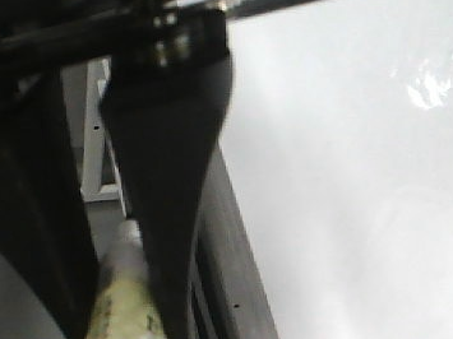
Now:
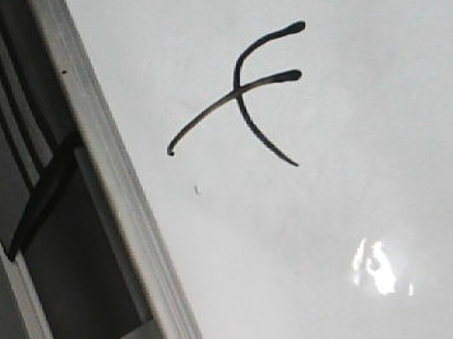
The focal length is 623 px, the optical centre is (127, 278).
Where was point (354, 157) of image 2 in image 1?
out of view
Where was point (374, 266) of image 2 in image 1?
out of view
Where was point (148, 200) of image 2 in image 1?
out of view
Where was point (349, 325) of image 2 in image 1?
out of view
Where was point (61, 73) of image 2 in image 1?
[233, 307]
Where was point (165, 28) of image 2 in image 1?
[354, 273]
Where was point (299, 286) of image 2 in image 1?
out of view
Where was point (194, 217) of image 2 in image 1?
out of view
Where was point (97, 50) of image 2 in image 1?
[274, 287]
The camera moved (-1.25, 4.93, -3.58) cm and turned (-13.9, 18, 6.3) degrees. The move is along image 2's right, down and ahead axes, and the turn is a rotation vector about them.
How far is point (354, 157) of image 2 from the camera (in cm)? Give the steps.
Match in image 1: out of view, so can't triangulate
Depth ≈ 27.3 cm
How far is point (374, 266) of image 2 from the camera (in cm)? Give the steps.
Match in image 1: out of view, so can't triangulate
Depth ≈ 27.1 cm
